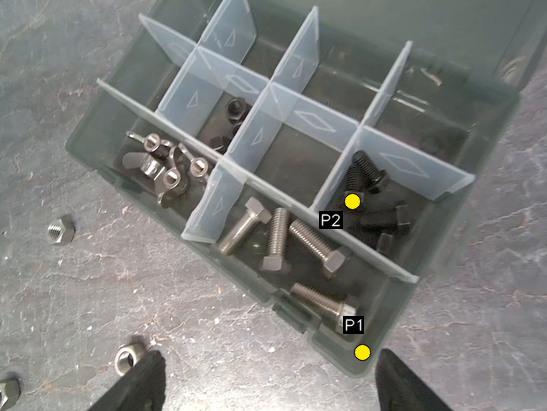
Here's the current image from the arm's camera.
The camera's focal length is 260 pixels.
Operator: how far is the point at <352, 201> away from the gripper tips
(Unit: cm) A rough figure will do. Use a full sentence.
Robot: Distance from the claw tips to the point at <352, 201> is estimated at 14 centimeters.
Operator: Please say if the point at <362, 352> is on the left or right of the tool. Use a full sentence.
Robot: For alignment with the point at <362, 352>, the direction of travel is right.
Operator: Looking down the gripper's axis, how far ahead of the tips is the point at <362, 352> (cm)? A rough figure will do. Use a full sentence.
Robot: The forward distance from the fingertips along the gripper's axis to the point at <362, 352> is 5 centimeters.
